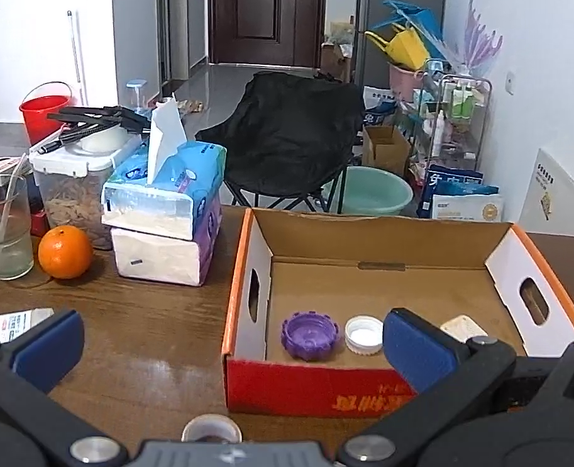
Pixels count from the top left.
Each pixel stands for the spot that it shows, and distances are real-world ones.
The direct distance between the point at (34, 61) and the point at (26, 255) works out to 263 centimeters.
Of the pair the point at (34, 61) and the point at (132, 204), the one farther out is the point at (34, 61).
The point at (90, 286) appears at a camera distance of 49 centimeters.
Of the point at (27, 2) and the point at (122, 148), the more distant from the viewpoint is the point at (27, 2).
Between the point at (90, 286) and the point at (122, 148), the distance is 16 centimeters.
